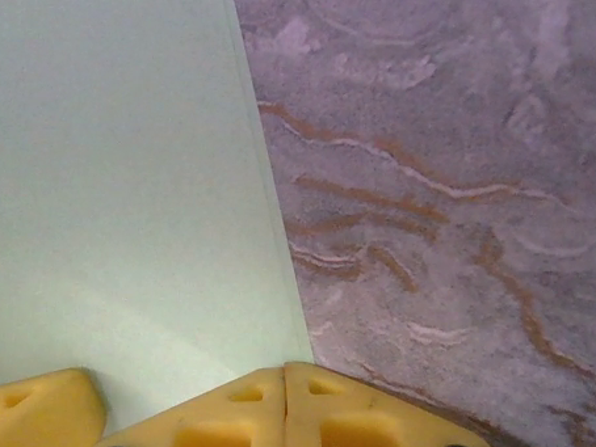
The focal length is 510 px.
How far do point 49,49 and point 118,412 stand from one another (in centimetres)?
7.6

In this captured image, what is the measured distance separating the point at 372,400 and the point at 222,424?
22 millimetres

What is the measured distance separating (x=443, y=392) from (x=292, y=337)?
0.087 feet

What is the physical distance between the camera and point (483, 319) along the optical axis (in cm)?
6.7

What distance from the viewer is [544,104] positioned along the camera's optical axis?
0.053 meters

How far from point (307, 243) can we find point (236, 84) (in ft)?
0.088

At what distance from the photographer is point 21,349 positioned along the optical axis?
114mm

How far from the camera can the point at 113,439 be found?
6.8cm

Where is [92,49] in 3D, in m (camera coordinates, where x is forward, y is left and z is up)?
(0.083, 0.034, 0.029)

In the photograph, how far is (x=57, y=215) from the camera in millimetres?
98

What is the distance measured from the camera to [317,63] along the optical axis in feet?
0.221

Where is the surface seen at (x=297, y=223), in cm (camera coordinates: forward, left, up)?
(8.0, 0.0, 0.0)

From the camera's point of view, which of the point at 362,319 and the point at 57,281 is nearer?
the point at 362,319

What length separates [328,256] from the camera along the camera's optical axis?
3.11 inches

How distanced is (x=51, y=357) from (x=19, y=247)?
26mm

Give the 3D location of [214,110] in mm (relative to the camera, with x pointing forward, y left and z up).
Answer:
(79, 13, 18)

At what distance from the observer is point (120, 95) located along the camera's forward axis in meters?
0.084

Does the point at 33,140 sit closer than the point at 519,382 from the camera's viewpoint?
No

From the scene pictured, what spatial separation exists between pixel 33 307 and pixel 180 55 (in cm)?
6.7

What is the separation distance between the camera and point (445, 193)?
6.4 cm

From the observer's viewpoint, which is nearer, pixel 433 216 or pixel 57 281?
pixel 433 216
